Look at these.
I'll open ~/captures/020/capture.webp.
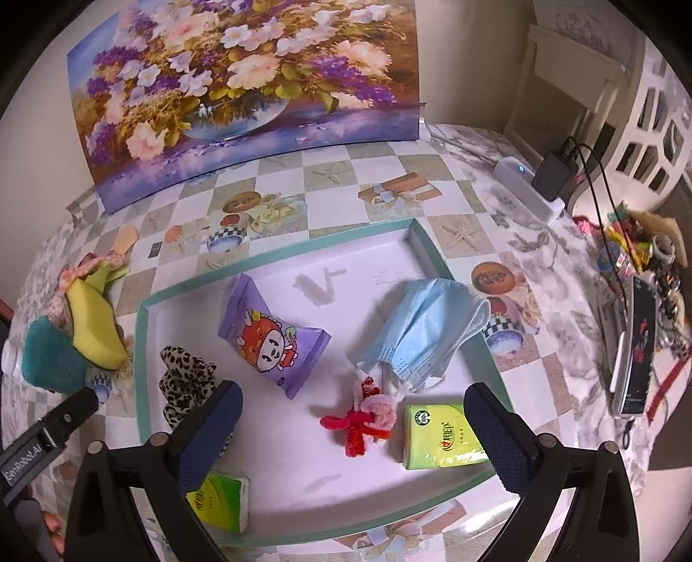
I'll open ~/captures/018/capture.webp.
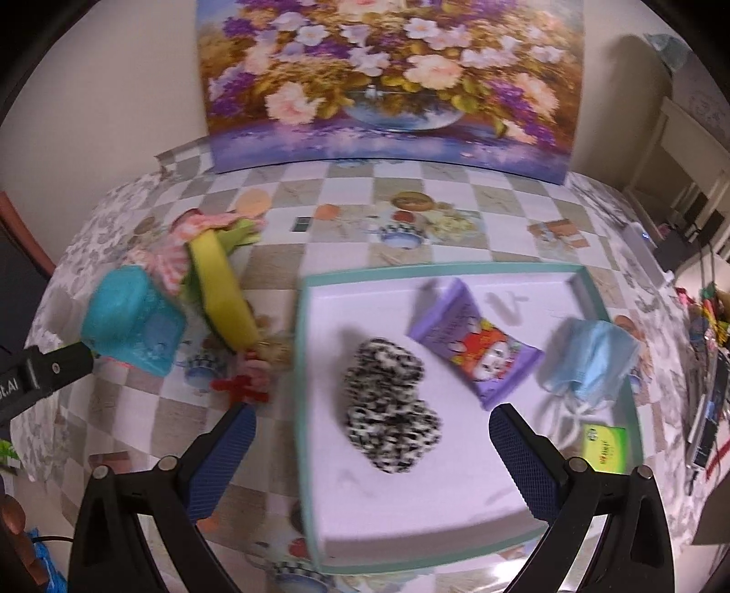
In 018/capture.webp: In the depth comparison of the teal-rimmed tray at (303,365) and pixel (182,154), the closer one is the teal-rimmed tray at (303,365).
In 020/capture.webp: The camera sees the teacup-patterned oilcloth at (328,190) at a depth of 11.9 inches.
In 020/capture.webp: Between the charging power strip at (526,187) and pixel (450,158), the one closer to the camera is the charging power strip at (526,187).
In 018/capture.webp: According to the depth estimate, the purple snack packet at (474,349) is 7.6 inches from the camera.
